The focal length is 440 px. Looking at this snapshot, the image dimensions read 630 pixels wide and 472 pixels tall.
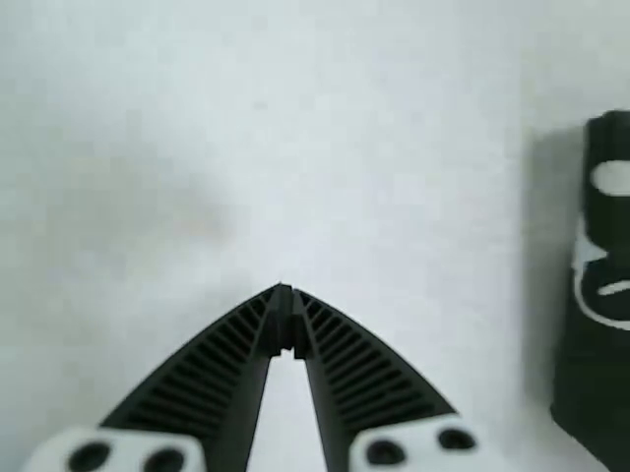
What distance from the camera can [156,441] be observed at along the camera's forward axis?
0.242 ft

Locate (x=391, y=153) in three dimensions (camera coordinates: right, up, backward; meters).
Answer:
(0.026, 0.028, -0.149)

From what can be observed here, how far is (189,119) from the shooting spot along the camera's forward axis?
14.0 centimetres

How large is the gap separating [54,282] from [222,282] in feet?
0.198

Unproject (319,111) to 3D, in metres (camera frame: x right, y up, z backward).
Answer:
(0.001, 0.039, -0.139)

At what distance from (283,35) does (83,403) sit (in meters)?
0.163

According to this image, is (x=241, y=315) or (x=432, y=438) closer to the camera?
(x=432, y=438)

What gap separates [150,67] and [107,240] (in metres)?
0.062

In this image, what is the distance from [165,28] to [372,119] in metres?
0.068

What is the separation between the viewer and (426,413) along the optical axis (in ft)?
0.277

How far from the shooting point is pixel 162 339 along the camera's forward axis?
17.5 centimetres

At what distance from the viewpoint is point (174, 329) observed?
0.174 metres

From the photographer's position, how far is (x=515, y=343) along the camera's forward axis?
18.1 centimetres

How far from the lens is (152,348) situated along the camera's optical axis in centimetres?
17.6

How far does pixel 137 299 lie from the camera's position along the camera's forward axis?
6.62 inches

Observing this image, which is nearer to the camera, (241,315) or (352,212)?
(241,315)

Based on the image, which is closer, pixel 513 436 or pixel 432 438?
pixel 432 438

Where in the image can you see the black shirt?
(600, 294)
